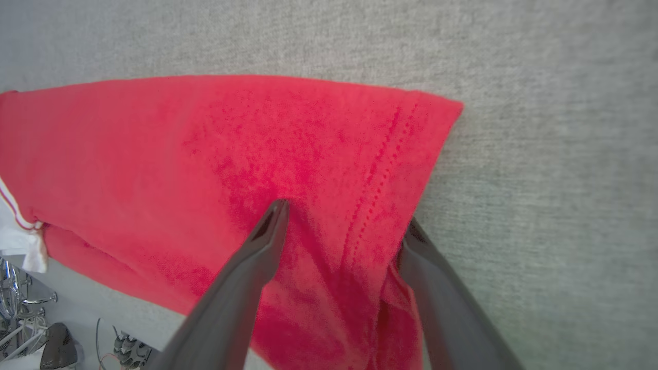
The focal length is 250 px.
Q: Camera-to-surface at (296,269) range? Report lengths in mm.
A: About 114 millimeters.
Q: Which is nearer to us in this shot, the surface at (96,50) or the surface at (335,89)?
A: The surface at (335,89).
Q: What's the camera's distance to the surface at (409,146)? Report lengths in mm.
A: About 87 millimeters.
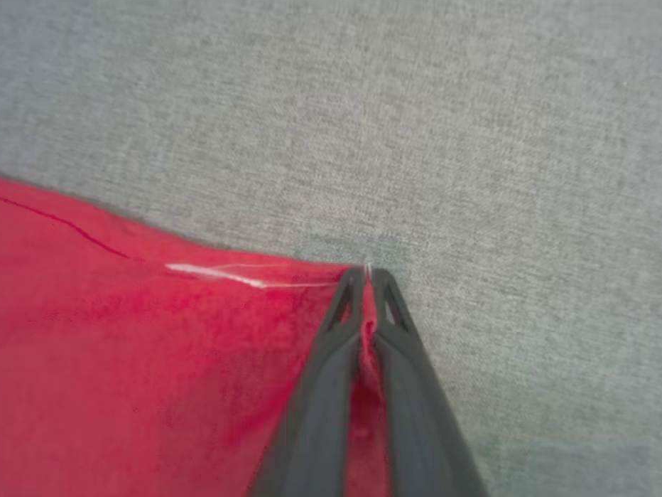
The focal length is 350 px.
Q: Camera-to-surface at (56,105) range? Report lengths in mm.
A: About 116 millimeters.
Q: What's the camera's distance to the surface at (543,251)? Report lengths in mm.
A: About 100 millimeters.
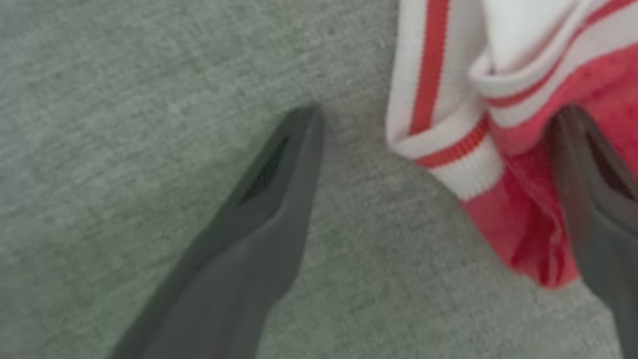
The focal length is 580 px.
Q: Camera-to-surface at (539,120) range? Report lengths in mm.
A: About 90 millimeters.
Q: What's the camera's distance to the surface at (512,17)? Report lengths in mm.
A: About 83 millimeters.
